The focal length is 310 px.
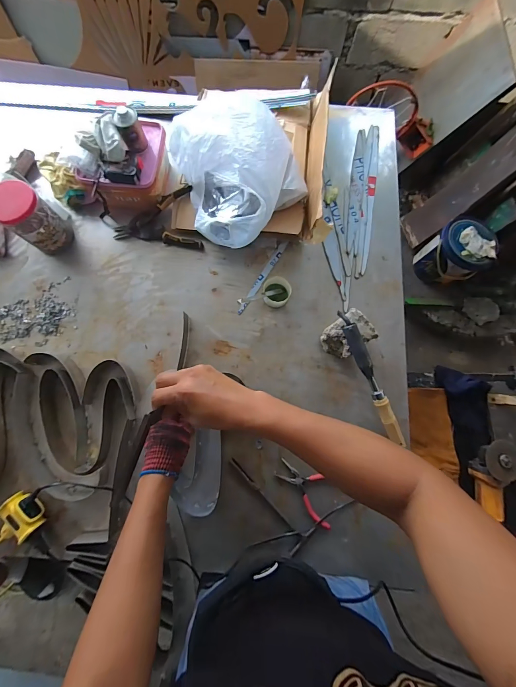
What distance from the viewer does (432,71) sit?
4.378 feet

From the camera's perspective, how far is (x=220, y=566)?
767 mm

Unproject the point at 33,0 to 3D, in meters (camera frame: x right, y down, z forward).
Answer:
(-0.959, -1.470, 1.133)

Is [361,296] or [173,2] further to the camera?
[173,2]

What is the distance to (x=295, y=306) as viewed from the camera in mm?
791

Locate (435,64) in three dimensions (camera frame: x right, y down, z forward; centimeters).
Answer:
(81.3, -129.1, 130.6)

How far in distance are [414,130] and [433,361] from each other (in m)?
1.080

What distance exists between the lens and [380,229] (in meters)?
0.805

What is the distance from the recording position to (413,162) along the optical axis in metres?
1.401

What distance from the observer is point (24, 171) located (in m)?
0.778

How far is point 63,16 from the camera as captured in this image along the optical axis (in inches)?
46.43

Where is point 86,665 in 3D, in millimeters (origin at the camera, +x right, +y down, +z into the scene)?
(-177, 326, 354)

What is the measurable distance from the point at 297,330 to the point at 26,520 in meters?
0.684

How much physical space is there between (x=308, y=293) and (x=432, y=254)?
2.820 ft

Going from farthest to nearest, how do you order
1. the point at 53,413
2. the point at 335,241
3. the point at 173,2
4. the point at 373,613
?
1. the point at 173,2
2. the point at 335,241
3. the point at 53,413
4. the point at 373,613

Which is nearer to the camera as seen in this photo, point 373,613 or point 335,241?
point 373,613

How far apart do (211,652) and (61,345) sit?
64.3cm

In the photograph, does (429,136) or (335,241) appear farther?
(429,136)

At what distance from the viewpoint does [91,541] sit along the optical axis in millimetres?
666

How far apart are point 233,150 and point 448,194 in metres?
1.206

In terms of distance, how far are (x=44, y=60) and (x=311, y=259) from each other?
1.750m

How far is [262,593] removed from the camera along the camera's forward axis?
0.525 metres

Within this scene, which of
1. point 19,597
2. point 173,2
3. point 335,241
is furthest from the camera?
point 19,597
